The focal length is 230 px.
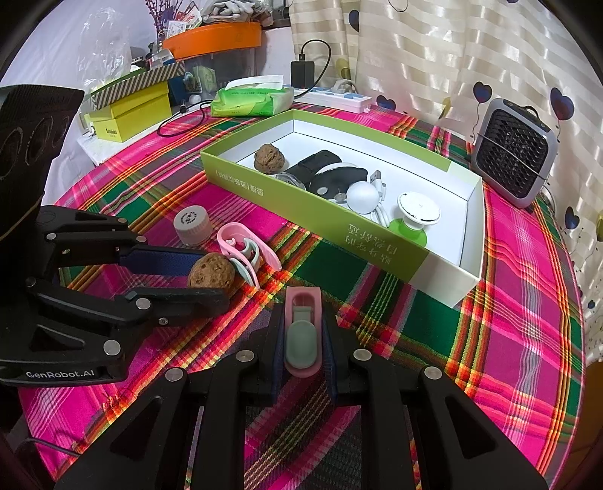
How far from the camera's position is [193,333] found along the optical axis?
12.0 centimetres

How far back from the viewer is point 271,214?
18.2 cm

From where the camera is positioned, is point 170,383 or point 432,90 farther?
point 432,90

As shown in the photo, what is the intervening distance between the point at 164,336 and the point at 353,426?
118mm

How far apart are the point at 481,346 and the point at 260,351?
5.51 inches

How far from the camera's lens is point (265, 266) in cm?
15.1

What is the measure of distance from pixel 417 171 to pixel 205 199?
0.220 meters

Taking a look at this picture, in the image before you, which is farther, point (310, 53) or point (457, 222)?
point (310, 53)

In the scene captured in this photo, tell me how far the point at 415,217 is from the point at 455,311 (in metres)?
0.070

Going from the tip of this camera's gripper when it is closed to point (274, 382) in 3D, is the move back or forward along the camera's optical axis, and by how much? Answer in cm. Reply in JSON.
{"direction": "back", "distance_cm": 5.9}

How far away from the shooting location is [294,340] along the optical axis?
9.9 cm

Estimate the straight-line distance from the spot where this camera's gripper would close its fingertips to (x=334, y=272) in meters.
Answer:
0.037

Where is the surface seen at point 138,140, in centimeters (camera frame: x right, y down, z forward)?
(-31.3, -21.7, 32.9)

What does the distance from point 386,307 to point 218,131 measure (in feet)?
1.082

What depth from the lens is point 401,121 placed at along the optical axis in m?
0.371

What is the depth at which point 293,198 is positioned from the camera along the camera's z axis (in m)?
0.154

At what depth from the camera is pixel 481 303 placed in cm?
12.8

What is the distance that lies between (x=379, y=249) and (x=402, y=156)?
146 mm

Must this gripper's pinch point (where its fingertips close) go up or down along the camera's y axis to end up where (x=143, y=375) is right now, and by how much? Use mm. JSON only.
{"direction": "down", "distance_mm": 36}

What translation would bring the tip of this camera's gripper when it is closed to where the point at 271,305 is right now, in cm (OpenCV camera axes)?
(-1.8, -0.6, 0.4)

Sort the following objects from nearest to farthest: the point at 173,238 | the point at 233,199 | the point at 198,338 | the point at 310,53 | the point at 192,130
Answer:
the point at 198,338
the point at 173,238
the point at 233,199
the point at 192,130
the point at 310,53

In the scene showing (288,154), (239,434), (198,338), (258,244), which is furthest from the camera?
(288,154)

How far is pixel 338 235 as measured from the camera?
152 mm

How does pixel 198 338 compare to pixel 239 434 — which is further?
pixel 198 338

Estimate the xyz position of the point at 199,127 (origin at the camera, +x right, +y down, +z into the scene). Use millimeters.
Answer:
(-169, -209, 321)

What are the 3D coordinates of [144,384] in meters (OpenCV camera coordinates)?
(-0.090, 0.076, 0.096)

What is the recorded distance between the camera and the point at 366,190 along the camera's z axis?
167 mm
